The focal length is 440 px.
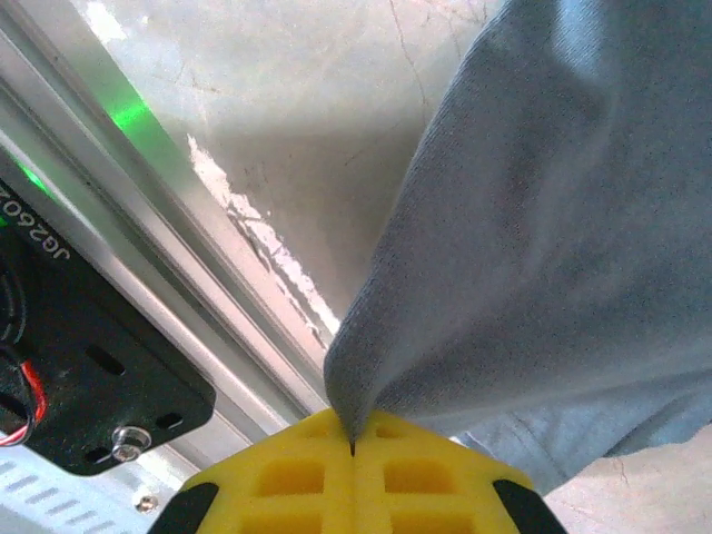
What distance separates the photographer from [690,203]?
0.451 feet

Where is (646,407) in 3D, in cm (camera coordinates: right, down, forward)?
(12.5, 5.9, 18.2)

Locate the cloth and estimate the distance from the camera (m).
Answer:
[534, 223], 0.133 m

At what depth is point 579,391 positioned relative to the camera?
16.9 cm

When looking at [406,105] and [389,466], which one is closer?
[389,466]

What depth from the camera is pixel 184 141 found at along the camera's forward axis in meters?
0.119

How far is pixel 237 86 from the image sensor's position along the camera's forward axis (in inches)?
4.46

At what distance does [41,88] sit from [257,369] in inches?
4.32

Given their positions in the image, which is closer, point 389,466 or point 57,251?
point 389,466

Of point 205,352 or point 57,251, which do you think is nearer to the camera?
point 57,251

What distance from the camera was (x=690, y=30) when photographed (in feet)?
0.366

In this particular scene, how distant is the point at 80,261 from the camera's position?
5.37 inches

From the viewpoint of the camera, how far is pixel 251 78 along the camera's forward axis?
0.370 feet

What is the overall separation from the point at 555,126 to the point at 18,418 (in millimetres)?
207

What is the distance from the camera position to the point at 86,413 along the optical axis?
0.161 meters

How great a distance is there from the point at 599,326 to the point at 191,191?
142mm

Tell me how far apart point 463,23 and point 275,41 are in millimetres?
48

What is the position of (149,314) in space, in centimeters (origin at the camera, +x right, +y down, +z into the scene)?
(-6.9, 1.6, 14.9)
